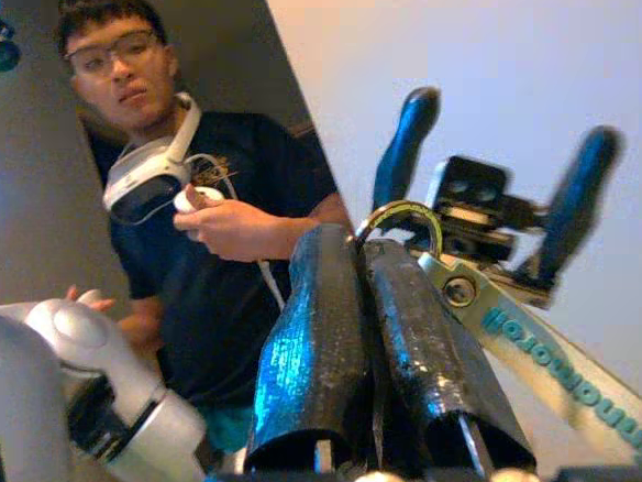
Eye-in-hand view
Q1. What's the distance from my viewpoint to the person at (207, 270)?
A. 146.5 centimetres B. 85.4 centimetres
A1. B

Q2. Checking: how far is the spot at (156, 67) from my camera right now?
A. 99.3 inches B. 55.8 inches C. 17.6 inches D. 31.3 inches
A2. D

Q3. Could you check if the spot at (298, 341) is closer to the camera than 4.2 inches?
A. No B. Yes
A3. B

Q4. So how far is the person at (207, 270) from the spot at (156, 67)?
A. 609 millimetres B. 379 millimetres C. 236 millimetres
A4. B

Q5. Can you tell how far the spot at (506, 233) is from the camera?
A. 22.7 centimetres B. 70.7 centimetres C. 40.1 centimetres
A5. A

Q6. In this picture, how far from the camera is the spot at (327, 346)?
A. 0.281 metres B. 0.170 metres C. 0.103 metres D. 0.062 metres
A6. D

